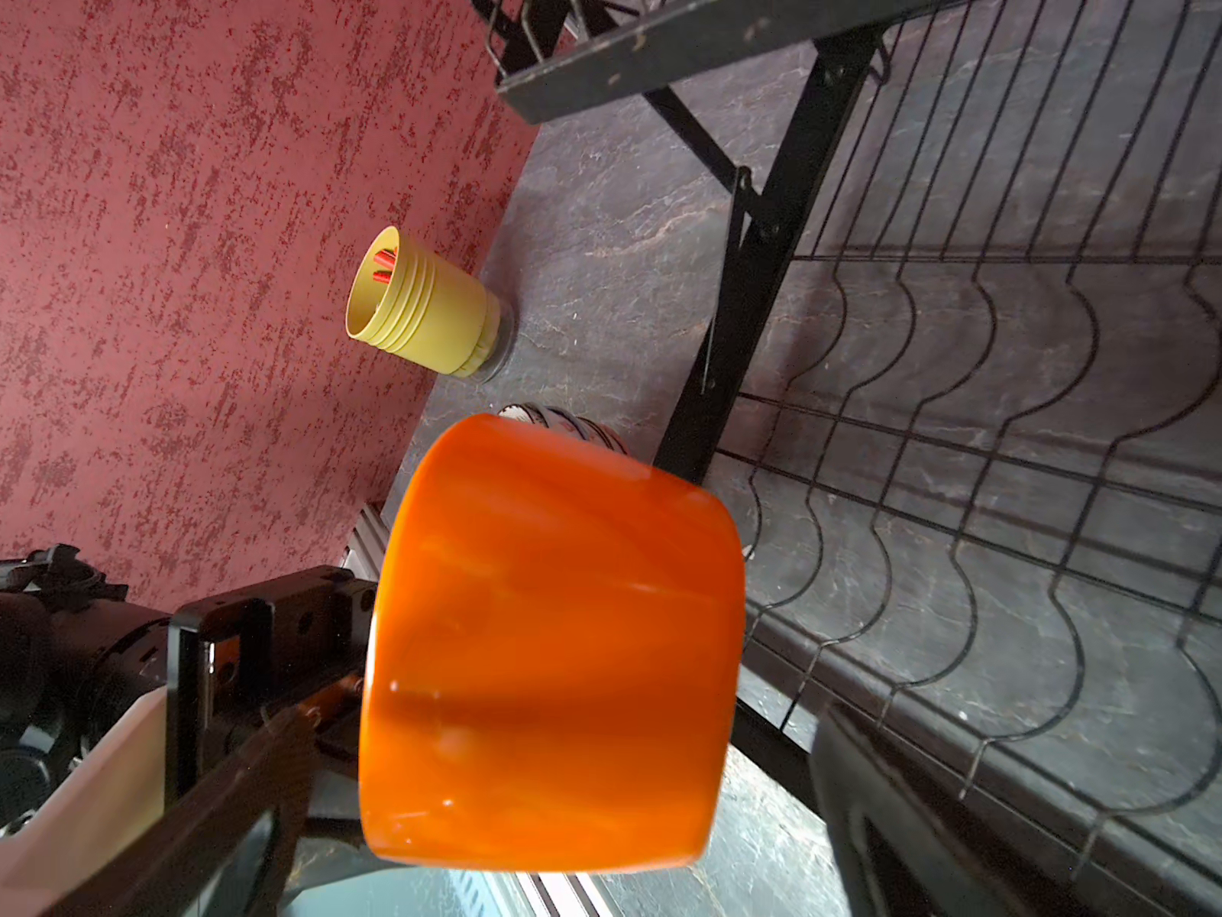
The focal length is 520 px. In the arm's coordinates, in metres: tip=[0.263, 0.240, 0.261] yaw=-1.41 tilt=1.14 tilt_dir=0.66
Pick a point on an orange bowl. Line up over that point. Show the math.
Orange bowl: pixel (551, 666)
Where the gripper would land: (605, 737)
Error right in the image ≈ -0.004 m
Error up in the image ≈ 0.013 m
Image right, in the arm's axes = (cos(yaw), sin(yaw)) = (cos(-1.41), sin(-1.41)) = (0.160, -0.987)
Image up, in the arm's axes = (-sin(yaw), cos(yaw)) = (0.987, 0.160)
Move = error right · image right + error up · image up = -0.004 · (0.160, -0.987) + 0.013 · (0.987, 0.160) = (0.012, 0.006) m
Target = tip + move = (0.263, 0.240) + (0.012, 0.006) = (0.275, 0.246) m
Distance to move = √(0.012² + 0.006²) = 0.013 m
Already lined up (within 0.02 m)? 0.013 < 0.02, so yes
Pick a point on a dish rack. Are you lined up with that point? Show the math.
Dish rack: pixel (984, 422)
Where the gripper would land: (605, 737)
Error right in the image ≈ 0.064 m
Error up in the image ≈ 0.120 m
Image right, in the arm's axes = (cos(yaw), sin(yaw)) = (cos(-1.41), sin(-1.41)) = (0.160, -0.987)
Image up, in the arm's axes = (-sin(yaw), cos(yaw)) = (0.987, 0.160)
Move = error right · image right + error up · image up = 0.064 · (0.160, -0.987) + 0.120 · (0.987, 0.160) = (0.129, -0.044) m
Target = tip + move = (0.263, 0.240) + (0.129, -0.044) = (0.392, 0.196) m
Distance to move = √(0.129² + (-0.044)²) = 0.136 m
Lined up (within 0.02 m)? 0.136 ≥ 0.02, so no
